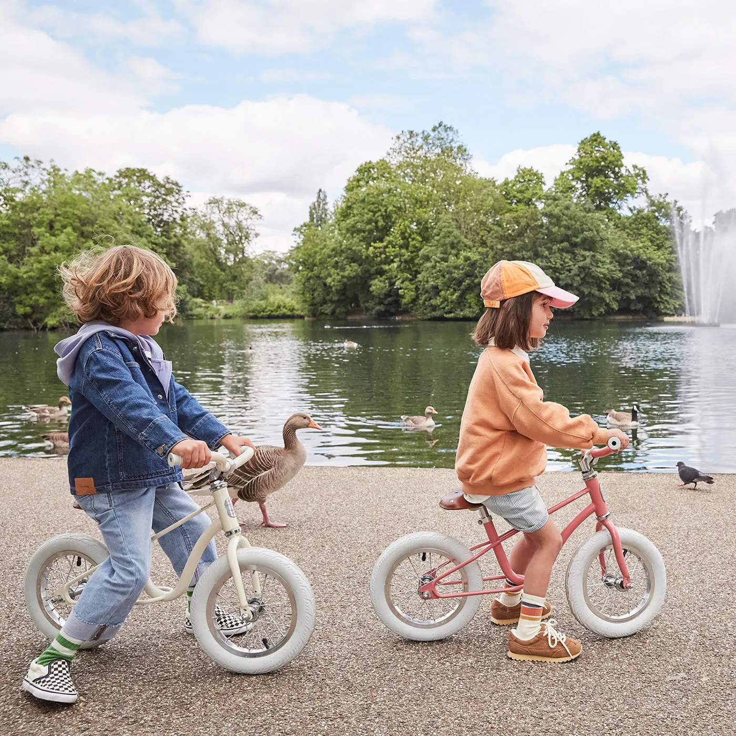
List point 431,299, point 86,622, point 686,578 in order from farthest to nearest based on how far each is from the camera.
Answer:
1. point 431,299
2. point 686,578
3. point 86,622

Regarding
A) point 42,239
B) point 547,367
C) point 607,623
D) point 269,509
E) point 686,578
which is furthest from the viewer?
point 42,239

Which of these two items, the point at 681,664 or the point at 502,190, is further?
the point at 502,190

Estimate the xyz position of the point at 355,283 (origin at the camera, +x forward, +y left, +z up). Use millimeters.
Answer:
(68562, 1137, 7814)

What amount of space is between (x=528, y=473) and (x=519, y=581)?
25.6 inches

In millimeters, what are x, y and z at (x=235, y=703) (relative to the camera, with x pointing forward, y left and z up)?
(3090, 548, -1392)

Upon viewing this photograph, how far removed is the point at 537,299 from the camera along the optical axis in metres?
3.44

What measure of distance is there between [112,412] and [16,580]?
2.39m

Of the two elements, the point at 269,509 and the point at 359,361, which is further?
the point at 359,361

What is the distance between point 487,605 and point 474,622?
0.90 feet

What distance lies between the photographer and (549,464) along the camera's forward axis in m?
9.88

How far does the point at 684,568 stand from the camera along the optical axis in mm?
4770

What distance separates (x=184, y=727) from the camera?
9.57 feet

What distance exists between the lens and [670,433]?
41.7ft

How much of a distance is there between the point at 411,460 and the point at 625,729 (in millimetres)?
7971

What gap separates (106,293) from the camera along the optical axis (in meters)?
3.11

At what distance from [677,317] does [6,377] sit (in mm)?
46721

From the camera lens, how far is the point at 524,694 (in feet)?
10.3

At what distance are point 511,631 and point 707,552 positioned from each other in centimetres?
228

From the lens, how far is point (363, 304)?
6906 cm

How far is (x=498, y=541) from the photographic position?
3566 mm

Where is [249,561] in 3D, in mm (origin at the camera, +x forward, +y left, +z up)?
(3252, 515, -843)

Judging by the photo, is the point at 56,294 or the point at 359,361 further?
the point at 56,294
